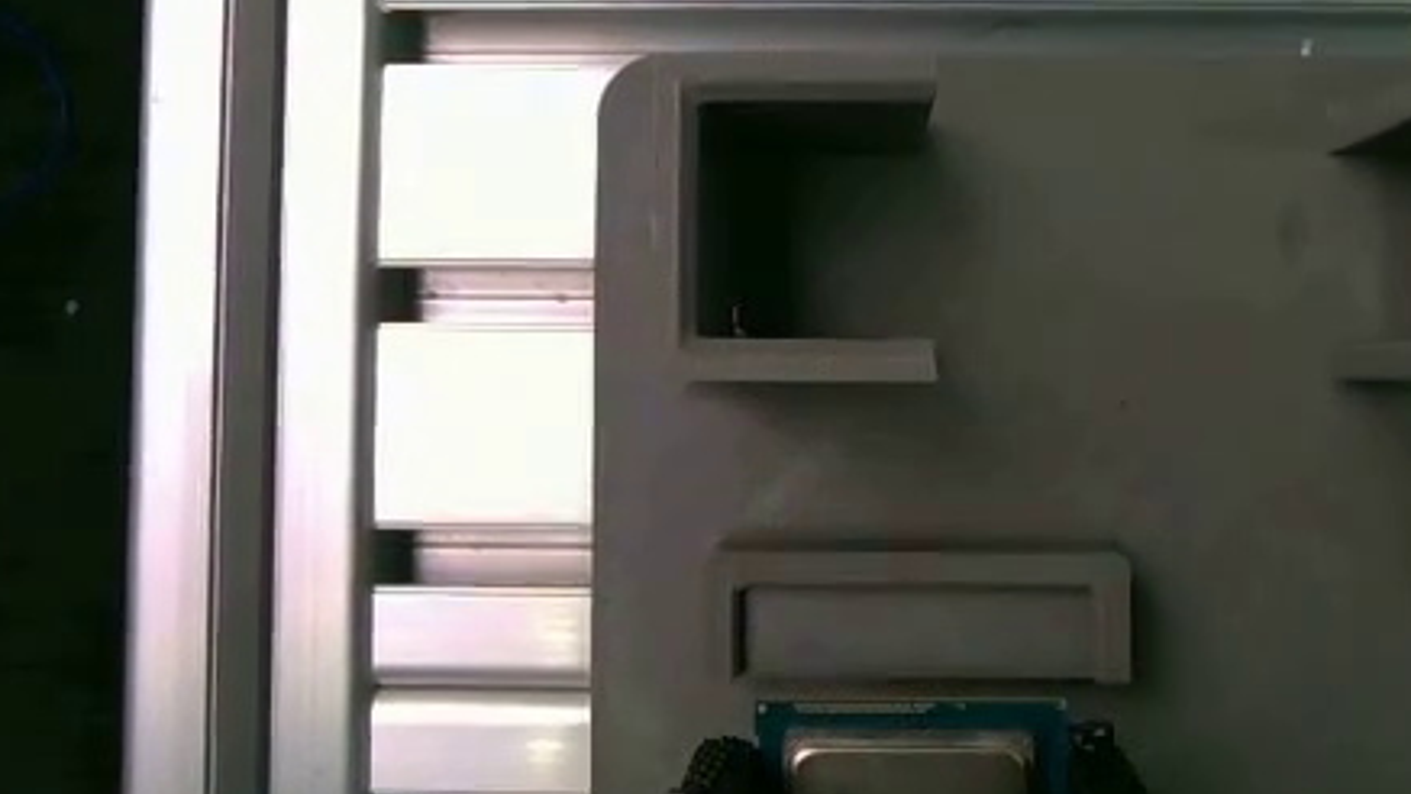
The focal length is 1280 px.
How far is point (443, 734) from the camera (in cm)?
19.3
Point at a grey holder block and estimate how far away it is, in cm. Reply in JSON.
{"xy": [854, 618], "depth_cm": 17.6}
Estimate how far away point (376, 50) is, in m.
0.198
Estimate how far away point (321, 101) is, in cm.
19.7
